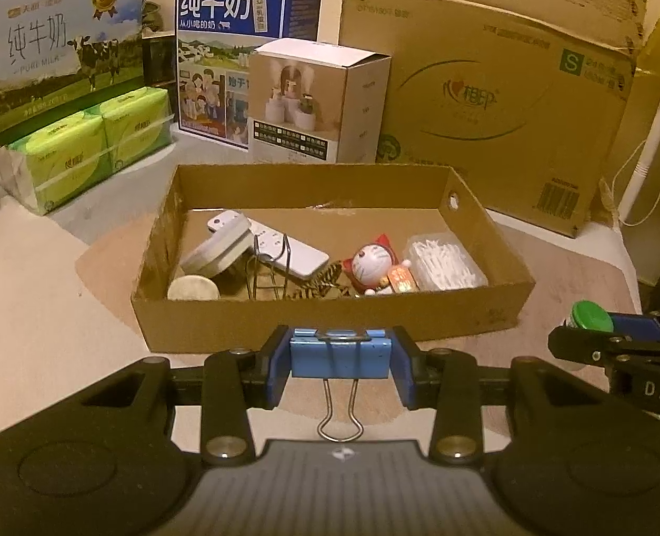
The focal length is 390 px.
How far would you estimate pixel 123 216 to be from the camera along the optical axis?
0.439 meters

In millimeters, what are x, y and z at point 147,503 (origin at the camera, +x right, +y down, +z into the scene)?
(-27, 36, 46)

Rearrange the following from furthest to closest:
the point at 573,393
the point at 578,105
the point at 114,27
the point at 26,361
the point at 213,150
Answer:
1. the point at 213,150
2. the point at 114,27
3. the point at 578,105
4. the point at 26,361
5. the point at 573,393

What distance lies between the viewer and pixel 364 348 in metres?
0.134

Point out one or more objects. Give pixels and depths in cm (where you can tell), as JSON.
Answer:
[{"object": "open cardboard tray", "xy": [332, 313], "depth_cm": 29.4}, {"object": "white power strip", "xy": [290, 253]}, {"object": "small white box", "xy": [319, 103], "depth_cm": 41.2}, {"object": "blue binder clip", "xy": [338, 354], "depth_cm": 13.7}, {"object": "large cardboard carton", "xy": [490, 79], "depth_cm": 42.6}, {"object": "white fan pole", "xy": [653, 142], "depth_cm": 67.8}]

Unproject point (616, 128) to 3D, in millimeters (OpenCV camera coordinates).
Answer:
(367, -172, 380)

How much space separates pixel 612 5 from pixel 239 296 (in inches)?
21.48

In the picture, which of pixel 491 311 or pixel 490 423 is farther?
pixel 491 311

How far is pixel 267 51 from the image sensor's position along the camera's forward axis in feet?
1.340

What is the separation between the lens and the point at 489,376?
9.6cm

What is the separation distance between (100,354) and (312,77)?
1.158 feet

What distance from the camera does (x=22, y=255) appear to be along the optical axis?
0.364 meters

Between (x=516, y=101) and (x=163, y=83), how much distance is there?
58.3 centimetres

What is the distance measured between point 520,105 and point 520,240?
0.589 feet

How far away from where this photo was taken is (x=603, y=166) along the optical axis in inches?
16.42

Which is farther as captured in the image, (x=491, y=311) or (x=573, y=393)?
(x=491, y=311)

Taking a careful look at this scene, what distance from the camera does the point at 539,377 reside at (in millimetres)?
83

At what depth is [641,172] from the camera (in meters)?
0.736
